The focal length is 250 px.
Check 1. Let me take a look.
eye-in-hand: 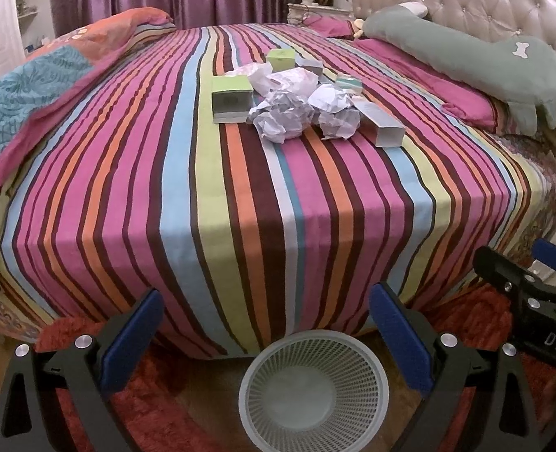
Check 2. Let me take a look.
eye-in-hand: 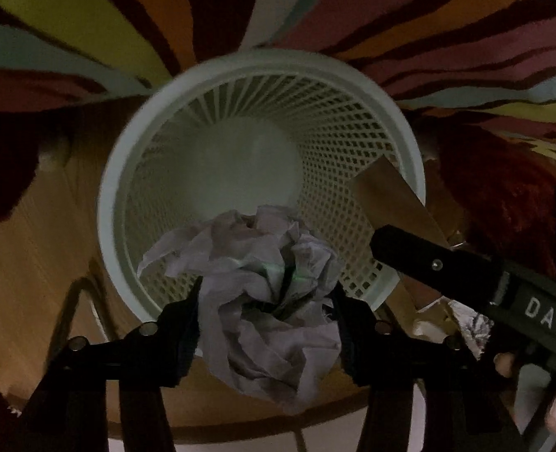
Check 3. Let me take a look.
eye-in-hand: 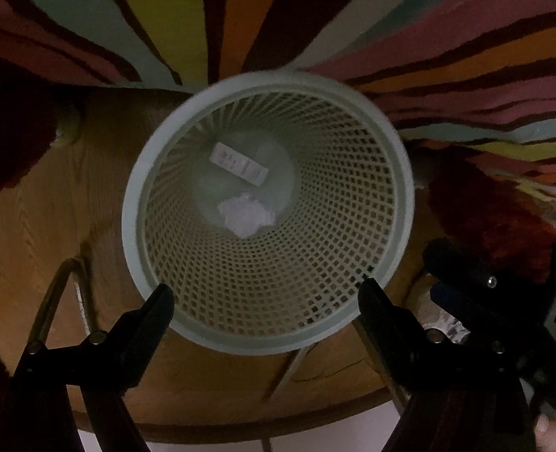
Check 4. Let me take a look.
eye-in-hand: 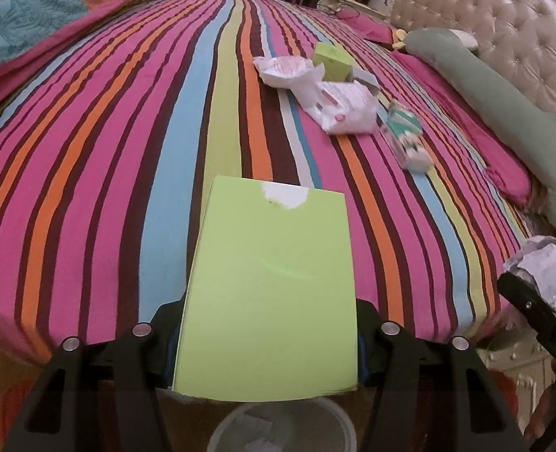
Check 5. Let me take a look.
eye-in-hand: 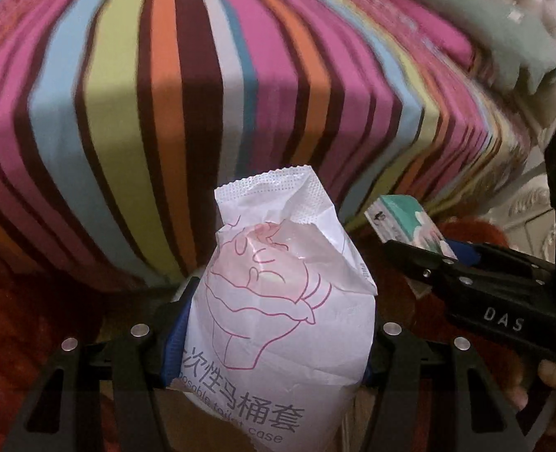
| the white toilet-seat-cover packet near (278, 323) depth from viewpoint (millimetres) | 72 |
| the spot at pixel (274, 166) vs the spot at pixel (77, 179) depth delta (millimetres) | 68 |
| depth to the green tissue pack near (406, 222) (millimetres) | 172 |
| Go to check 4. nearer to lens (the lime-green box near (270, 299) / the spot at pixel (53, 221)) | lime-green box near (270, 299) |
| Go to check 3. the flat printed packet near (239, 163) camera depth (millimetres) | 336 |
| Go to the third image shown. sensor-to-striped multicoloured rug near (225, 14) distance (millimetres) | 75 |
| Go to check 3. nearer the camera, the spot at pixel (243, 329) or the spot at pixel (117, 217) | spot at pixel (243, 329) |
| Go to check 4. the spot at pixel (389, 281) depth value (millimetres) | 184 |
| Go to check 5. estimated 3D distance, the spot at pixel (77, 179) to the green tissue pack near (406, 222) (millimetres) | 232 |
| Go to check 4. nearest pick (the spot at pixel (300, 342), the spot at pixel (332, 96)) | spot at pixel (300, 342) |
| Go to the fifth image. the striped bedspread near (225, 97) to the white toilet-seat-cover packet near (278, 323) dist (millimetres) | 123 |
